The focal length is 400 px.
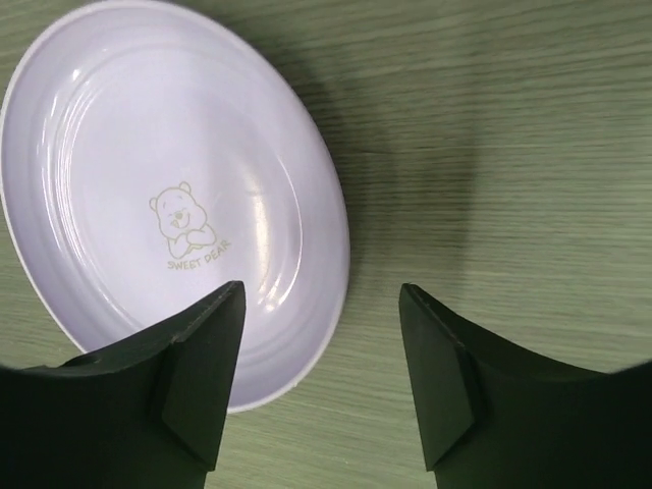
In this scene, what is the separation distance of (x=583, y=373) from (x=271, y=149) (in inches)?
5.55

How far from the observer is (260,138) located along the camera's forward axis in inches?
6.85

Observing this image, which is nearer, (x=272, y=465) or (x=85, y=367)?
(x=85, y=367)

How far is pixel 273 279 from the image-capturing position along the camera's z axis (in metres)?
0.20

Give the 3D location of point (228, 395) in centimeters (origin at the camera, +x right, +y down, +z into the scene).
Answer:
(-3.2, 4.9, 12.8)

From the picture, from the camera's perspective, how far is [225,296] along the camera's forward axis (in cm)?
12.5

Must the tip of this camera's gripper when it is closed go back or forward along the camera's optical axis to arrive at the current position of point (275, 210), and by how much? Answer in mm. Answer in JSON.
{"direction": "forward", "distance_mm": 36}

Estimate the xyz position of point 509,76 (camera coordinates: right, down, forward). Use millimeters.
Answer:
(66, -60, 143)

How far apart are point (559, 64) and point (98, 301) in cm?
25.3

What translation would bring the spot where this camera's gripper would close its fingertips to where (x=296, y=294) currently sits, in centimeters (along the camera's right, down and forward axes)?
(-1.2, 0.6, 4.2)

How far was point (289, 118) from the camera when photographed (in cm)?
15.5

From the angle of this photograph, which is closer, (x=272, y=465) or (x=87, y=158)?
(x=87, y=158)

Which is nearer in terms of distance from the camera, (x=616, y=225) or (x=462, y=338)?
(x=462, y=338)

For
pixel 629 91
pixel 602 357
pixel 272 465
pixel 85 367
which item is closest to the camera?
pixel 85 367

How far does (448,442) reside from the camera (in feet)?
0.30

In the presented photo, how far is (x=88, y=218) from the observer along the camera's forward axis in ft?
0.71

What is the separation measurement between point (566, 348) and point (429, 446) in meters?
0.09

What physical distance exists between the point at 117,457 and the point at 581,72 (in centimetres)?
16.9

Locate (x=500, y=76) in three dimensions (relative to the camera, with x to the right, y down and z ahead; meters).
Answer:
(0.063, -0.061, 0.144)

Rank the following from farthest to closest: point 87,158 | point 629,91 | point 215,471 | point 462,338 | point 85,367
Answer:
point 215,471 > point 87,158 > point 629,91 > point 462,338 > point 85,367

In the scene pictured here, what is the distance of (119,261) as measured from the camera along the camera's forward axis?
222 millimetres

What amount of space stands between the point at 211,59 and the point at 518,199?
13.4 centimetres

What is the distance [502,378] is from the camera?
2.54 inches

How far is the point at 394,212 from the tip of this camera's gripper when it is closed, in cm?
5.0

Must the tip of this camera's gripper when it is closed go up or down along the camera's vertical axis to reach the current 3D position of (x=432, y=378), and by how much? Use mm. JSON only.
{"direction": "down", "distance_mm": 18}

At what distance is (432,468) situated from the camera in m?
0.11

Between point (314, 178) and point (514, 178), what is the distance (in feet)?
0.26
